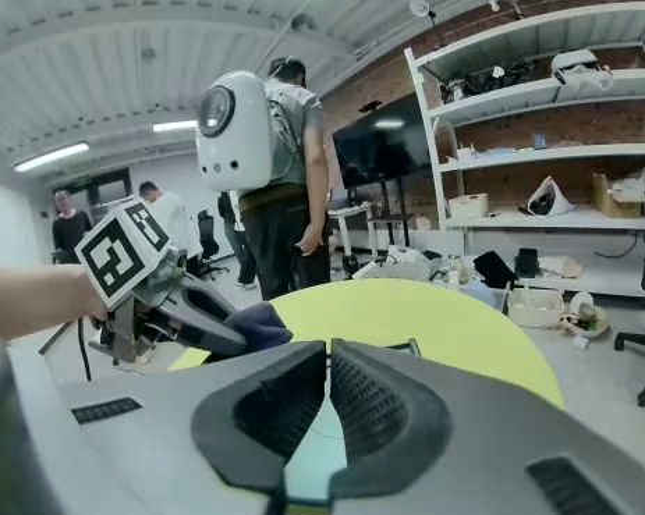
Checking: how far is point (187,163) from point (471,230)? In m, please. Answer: 5.59 m.
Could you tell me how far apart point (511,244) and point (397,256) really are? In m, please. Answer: 1.33 m.
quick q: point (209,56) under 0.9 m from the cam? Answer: No.
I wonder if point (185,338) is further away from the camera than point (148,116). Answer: No.
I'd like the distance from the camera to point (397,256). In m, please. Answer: 1.56 m.
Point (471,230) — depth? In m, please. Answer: 1.97 m.
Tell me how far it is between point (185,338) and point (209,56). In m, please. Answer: 3.20 m.
